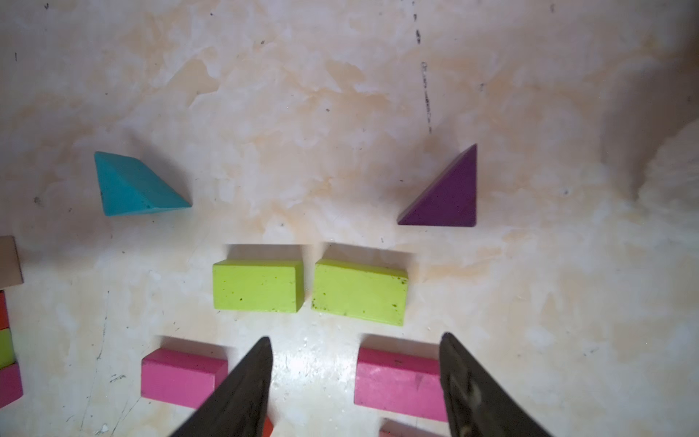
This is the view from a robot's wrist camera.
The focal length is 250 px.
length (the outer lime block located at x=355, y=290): 59 millimeters
